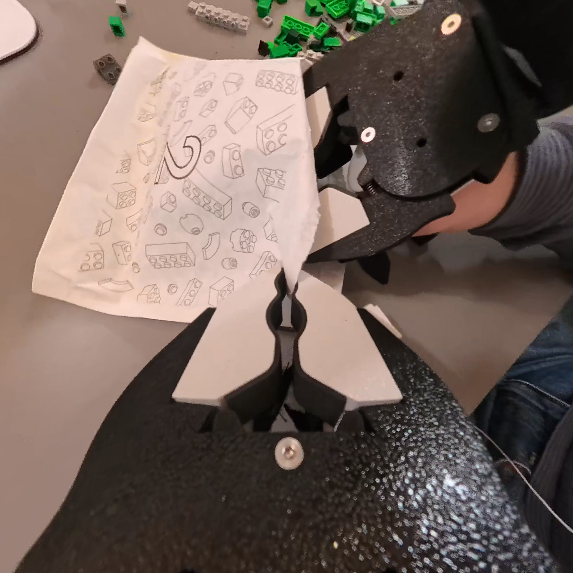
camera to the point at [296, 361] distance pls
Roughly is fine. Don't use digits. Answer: Seventy-four millimetres.
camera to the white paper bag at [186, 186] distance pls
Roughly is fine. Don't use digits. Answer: One hundred thirty-six millimetres.
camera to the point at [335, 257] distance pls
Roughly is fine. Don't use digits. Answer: One hundred twenty-three millimetres.
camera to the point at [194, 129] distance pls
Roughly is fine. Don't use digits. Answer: One hundred thirty-three millimetres.
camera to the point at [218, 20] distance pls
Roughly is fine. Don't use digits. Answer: Two hundred twenty-one millimetres.
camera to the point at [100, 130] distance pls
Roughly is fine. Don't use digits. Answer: One hundred sixty-six millimetres.
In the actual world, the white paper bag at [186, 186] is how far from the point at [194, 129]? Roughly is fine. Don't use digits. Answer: Thirty-one millimetres.
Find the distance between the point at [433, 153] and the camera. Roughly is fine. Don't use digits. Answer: Ninety-five millimetres.
